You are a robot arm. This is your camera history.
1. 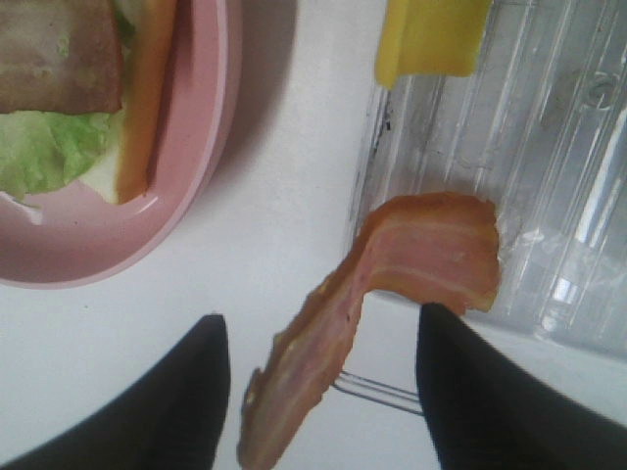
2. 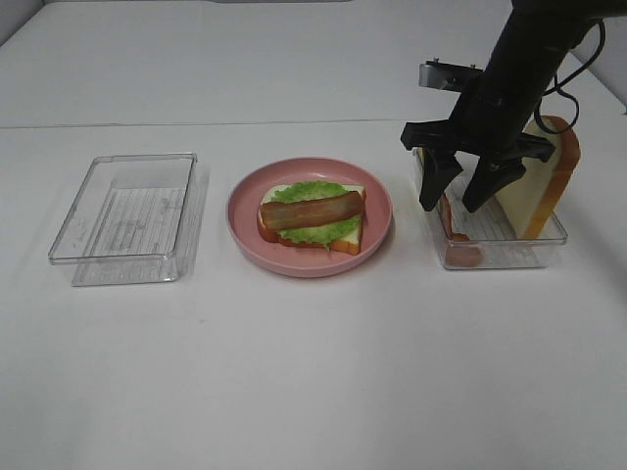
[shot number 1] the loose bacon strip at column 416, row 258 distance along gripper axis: 58 millimeters
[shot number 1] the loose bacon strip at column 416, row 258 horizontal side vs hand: Right
